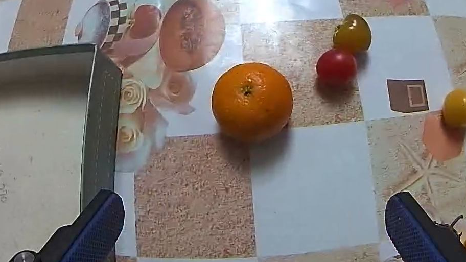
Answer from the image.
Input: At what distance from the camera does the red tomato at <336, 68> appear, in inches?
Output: 6 in
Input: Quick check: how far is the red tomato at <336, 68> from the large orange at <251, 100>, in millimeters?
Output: 50 mm
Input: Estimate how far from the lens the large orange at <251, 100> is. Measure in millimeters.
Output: 138 mm
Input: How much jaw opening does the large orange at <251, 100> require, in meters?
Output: 0.04 m
